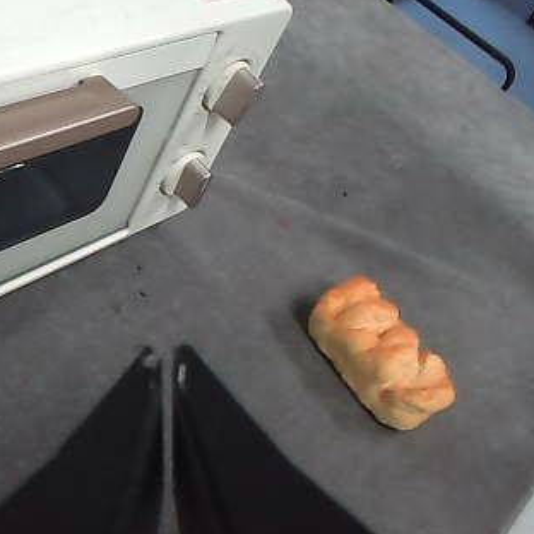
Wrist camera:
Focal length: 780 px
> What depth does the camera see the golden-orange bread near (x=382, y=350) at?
50.7 cm
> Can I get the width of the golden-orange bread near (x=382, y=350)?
5.8 cm
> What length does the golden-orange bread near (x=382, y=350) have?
10.5 cm
